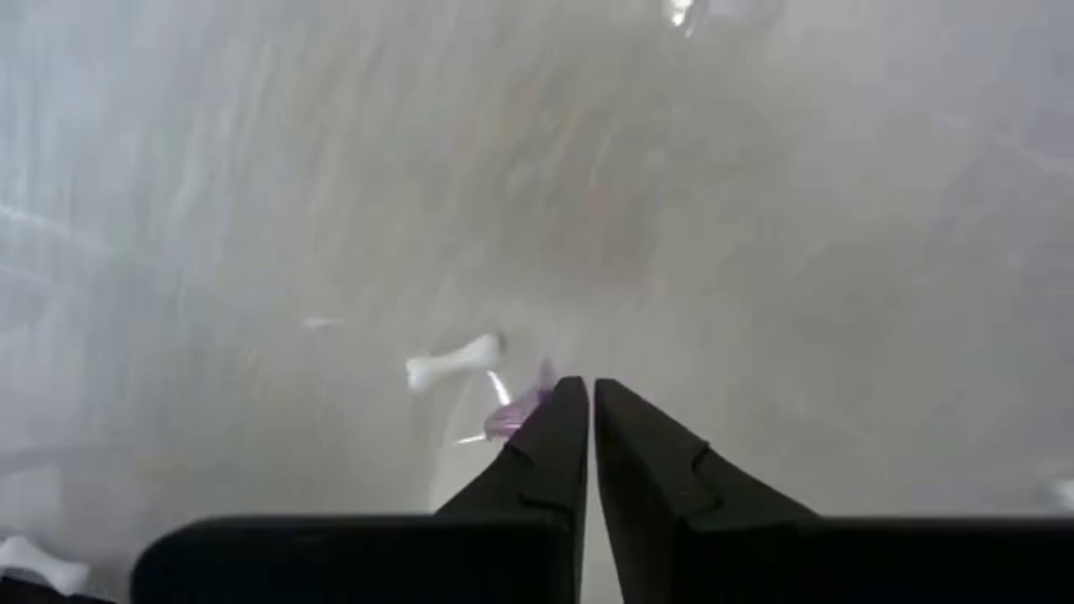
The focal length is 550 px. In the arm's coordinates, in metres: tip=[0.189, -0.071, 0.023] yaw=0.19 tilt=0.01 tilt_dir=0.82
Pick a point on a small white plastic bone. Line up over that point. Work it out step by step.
Small white plastic bone: at (475, 358)
Going straight down, the gripper lands at: (580, 342)
Offset right in the picture ≈ -0.026 m
Offset up in the picture ≈ -0.004 m
Picture right, in the arm's axes = (cos(yaw), sin(yaw)) = (cos(0.19), sin(0.19)) = (0.982, 0.189)
Picture up, in the arm's axes = (-sin(yaw), cos(yaw)) = (-0.189, 0.982)
Move = offset right × picture right + offset up × picture up = -0.026 × (0.982, 0.189) + (-0.004) × (-0.189, 0.982) = (-0.025, -0.009) m
New position = tip + move = (0.189, -0.071) + (-0.025, -0.009) = (0.164, -0.080) m
Distance to move = √((-0.025)² + (-0.009)²) = 0.027 m
Lined up already (within 0.02 m)? 0.027 ≥ 0.02, so no
